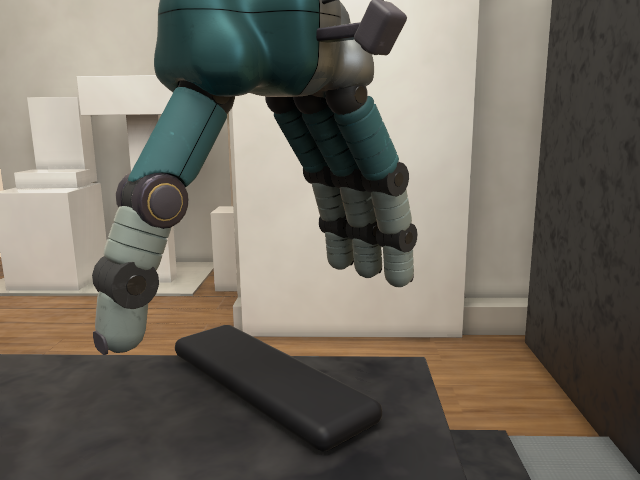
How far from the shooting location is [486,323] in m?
1.61

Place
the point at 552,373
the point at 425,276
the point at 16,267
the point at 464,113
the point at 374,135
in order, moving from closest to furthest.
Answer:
the point at 374,135, the point at 552,373, the point at 464,113, the point at 425,276, the point at 16,267

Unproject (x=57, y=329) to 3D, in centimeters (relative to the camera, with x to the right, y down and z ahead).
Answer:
(-81.9, 27.9, 169.6)

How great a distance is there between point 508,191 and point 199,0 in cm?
141.5

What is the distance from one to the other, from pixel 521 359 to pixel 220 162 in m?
1.44

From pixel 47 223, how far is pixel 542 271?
66.13 inches

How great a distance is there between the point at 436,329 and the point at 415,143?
544 millimetres

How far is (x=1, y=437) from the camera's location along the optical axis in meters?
0.36

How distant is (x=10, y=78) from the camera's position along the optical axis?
226.3 cm

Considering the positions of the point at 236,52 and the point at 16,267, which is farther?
the point at 16,267

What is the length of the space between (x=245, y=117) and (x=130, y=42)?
1041 millimetres

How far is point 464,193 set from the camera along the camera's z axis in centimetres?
150.1

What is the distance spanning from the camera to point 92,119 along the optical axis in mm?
2289

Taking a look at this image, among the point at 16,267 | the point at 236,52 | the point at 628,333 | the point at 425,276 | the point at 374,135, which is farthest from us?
the point at 16,267

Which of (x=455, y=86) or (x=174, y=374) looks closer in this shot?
(x=174, y=374)

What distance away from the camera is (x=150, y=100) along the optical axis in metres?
1.87

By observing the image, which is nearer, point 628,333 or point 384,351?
point 628,333

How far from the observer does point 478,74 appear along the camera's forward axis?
4.998 feet

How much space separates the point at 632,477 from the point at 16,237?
2.01 metres

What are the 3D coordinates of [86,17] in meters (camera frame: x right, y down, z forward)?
(-0.943, -0.899, 2.196)

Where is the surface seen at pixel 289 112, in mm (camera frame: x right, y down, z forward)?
(-25, -105, 448)

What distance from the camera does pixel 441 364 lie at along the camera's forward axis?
56.36 inches

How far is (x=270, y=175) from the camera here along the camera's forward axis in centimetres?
151.0
